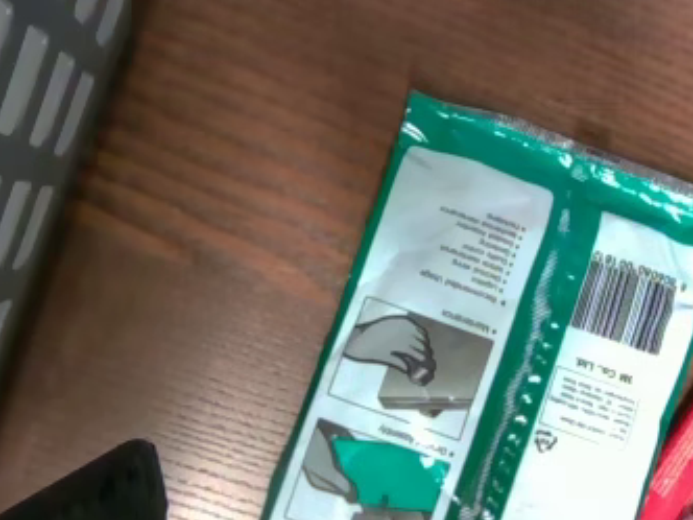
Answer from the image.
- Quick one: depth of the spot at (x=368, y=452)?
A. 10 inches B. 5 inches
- A.
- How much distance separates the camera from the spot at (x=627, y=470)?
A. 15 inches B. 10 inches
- B.
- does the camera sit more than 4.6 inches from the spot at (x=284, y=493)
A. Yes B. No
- A.
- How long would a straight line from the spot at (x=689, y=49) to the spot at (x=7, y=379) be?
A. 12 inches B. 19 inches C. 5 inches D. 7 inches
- A.
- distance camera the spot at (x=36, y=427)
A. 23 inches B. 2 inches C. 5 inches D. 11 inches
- D.
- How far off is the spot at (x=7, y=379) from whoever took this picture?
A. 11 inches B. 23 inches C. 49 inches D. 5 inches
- A.
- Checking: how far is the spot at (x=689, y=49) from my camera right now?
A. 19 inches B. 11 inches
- B.
